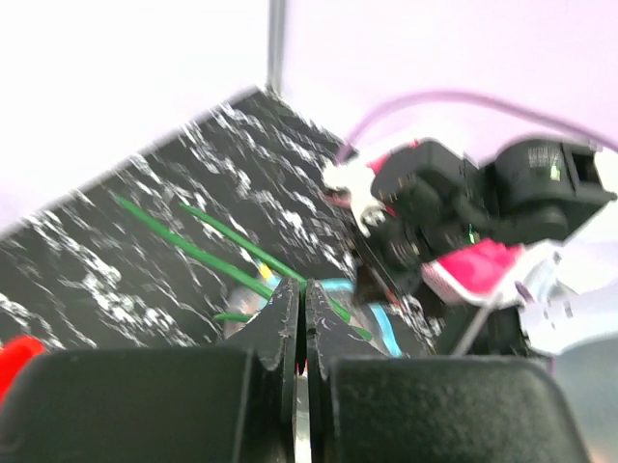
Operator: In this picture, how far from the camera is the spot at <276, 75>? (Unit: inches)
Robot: ~39 in
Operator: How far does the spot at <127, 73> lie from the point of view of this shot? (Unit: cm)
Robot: ~68 cm
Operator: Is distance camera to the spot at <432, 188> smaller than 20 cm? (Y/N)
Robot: N
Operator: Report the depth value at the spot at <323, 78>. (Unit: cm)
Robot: ~90 cm
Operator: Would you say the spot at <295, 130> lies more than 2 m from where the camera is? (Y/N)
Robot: N
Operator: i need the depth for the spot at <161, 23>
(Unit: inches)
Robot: ~26 in
